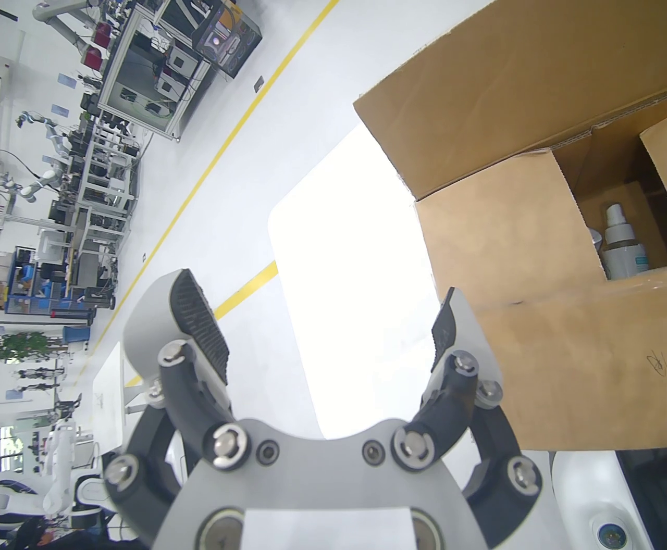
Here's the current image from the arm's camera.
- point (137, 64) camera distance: 246 cm
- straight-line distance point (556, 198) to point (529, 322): 10 cm
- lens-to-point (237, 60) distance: 221 cm
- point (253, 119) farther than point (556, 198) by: 183 cm
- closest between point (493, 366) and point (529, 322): point (493, 366)
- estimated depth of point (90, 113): 378 cm
